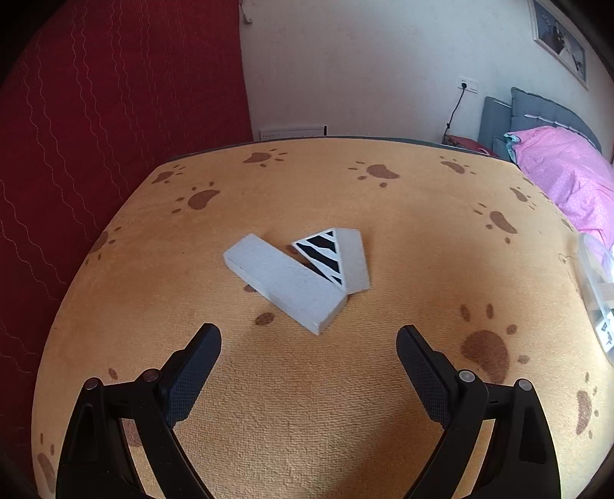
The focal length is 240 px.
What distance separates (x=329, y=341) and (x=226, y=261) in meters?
0.095

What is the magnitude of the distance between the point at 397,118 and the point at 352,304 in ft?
4.820

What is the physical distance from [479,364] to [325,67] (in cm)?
145.3

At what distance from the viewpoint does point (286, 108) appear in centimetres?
118.6

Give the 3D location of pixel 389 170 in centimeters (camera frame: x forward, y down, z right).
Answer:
(27.7, -11.7, 10.6)

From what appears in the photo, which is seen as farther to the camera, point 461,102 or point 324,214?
point 461,102

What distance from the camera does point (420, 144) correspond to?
36.5 centimetres

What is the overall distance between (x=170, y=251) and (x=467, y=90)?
1775 millimetres

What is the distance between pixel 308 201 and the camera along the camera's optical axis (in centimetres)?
23.2

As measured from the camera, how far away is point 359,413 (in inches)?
4.10

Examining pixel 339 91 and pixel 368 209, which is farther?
pixel 339 91

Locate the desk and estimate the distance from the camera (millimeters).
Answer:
(345, 403), 108 millimeters

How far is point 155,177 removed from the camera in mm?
324

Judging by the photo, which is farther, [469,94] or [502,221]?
[469,94]

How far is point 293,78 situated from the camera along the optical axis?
3.444 feet

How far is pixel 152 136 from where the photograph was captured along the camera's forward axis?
1.142 feet

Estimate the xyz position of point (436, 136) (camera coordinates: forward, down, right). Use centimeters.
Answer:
(122.4, -81.5, 84.0)

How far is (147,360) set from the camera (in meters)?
0.123
